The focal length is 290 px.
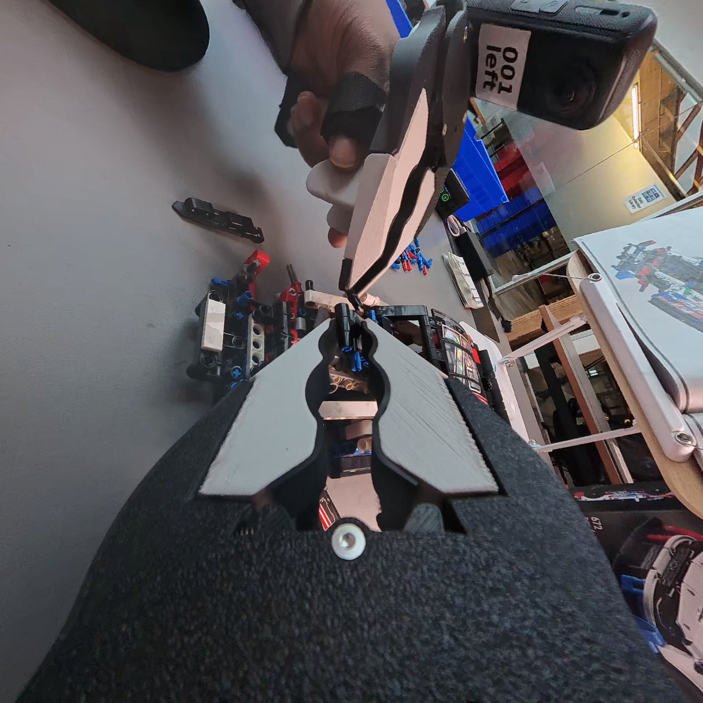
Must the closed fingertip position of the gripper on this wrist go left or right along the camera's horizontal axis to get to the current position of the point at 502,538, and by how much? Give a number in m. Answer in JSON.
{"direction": "right", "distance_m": 0.029}

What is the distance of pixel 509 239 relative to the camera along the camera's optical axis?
4.581m

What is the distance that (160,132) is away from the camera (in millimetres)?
179

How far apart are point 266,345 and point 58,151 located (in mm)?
128

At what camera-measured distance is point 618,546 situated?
0.418 metres

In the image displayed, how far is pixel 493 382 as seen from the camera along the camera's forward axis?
0.928 ft

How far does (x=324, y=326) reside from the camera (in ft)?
0.407

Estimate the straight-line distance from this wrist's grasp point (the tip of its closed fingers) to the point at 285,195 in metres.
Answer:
0.161

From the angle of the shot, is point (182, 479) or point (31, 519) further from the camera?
point (31, 519)

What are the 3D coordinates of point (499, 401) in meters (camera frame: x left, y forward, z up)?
(-0.146, 0.289, -0.049)

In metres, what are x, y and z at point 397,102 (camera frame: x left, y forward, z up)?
(-0.021, 0.136, 0.114)

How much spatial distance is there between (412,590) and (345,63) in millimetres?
228

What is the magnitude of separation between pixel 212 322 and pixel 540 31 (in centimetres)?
21.2

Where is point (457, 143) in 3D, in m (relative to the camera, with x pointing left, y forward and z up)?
(-0.072, 0.198, 0.140)

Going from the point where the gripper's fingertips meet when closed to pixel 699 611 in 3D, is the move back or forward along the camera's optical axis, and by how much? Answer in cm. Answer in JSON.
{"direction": "forward", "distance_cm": 19.6}

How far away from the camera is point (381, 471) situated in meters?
0.072

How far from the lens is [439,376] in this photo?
0.317 ft

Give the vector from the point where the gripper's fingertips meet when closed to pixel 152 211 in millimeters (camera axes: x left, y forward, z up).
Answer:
(106, 5, 61)

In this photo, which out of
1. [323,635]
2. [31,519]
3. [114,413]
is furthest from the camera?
[114,413]

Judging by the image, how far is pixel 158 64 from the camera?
0.633ft

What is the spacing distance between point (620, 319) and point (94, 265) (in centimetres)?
44.5

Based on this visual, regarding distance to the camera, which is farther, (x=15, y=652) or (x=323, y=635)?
(x=15, y=652)

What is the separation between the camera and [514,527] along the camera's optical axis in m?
0.058

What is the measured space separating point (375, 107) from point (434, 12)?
0.047 metres

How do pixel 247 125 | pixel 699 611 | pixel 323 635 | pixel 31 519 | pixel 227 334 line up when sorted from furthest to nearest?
pixel 699 611, pixel 247 125, pixel 227 334, pixel 31 519, pixel 323 635

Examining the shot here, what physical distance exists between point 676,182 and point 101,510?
506.9 cm
